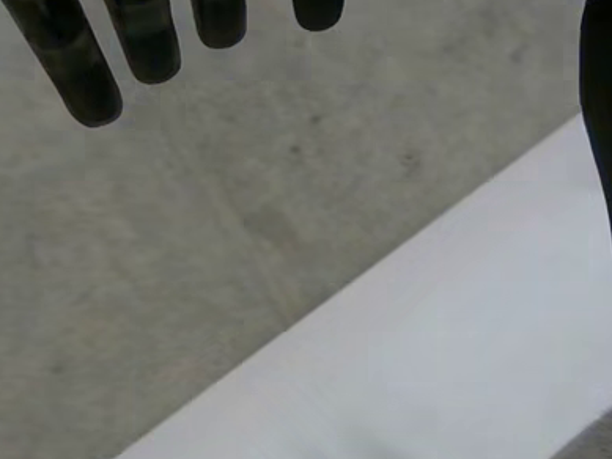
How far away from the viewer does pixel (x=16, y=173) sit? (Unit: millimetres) 559 millimetres
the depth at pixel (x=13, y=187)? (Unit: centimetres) 55.7 centimetres
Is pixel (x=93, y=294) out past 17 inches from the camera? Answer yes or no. yes
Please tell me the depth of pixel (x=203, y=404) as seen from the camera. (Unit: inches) 22.6 inches
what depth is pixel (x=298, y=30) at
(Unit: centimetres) 65.2 centimetres
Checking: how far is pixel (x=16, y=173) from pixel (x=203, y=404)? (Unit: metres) 0.266 metres
